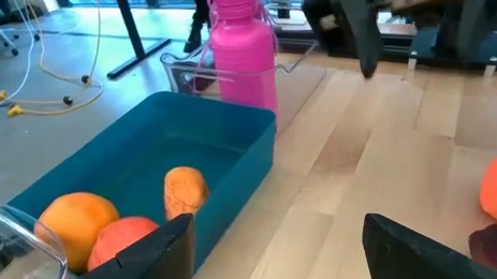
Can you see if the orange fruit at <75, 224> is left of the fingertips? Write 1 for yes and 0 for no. 1
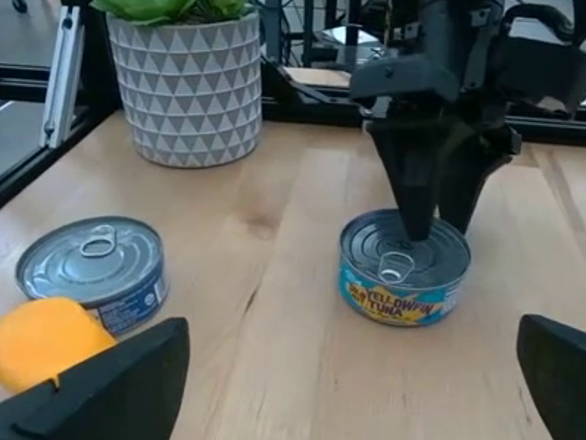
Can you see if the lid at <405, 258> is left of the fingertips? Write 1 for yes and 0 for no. 0
